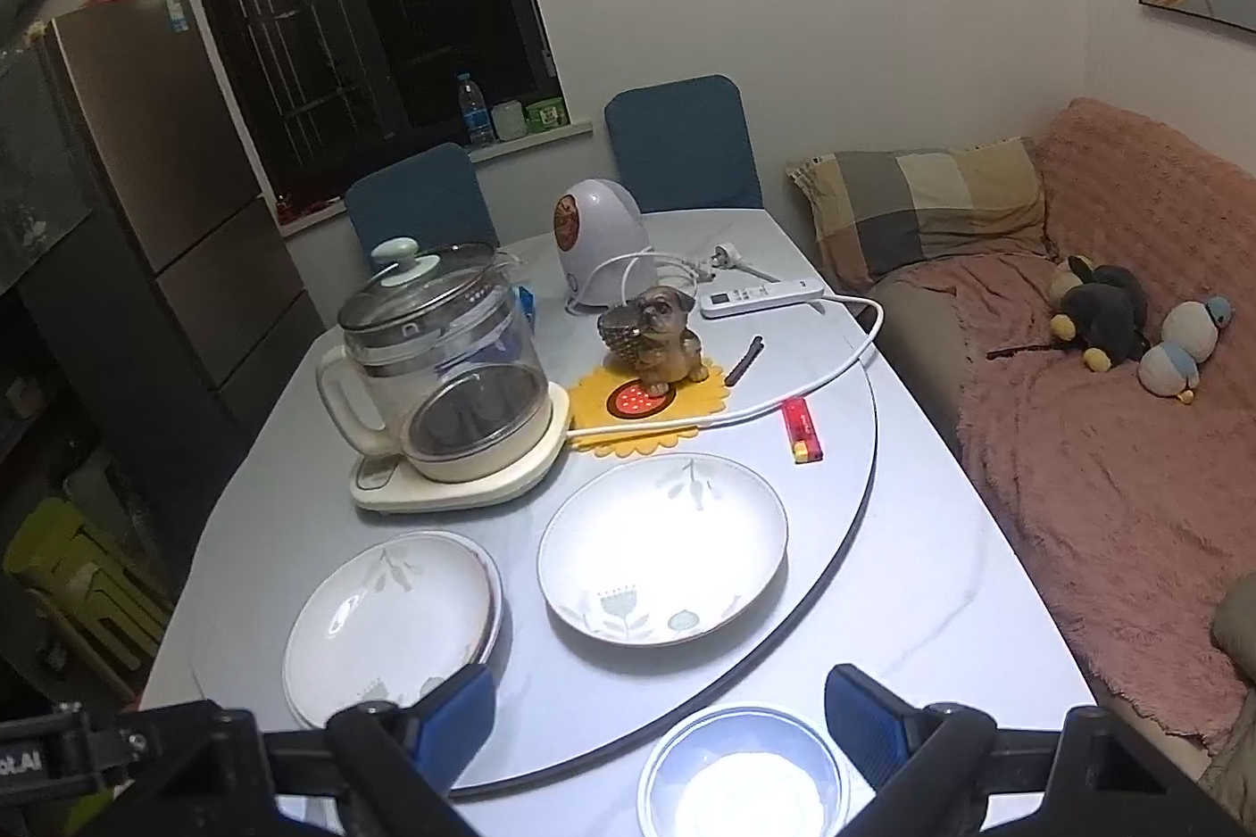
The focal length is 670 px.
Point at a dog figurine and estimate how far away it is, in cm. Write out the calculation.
Pixel: (647, 336)
Endpoints: (637, 296), (680, 382)
Size in pixels = √((680 − 637)² + (382 − 296)²) = 96 px
Actual size ≈ 9.8 cm
Distance from the camera = focal length × actual size / size in pixels = 670 × 9.8 / 96 = 68.4 cm
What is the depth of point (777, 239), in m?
0.968
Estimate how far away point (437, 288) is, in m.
0.482
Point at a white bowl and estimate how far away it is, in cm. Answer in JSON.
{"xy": [409, 610], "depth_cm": 50.4}
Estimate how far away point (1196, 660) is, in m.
0.680
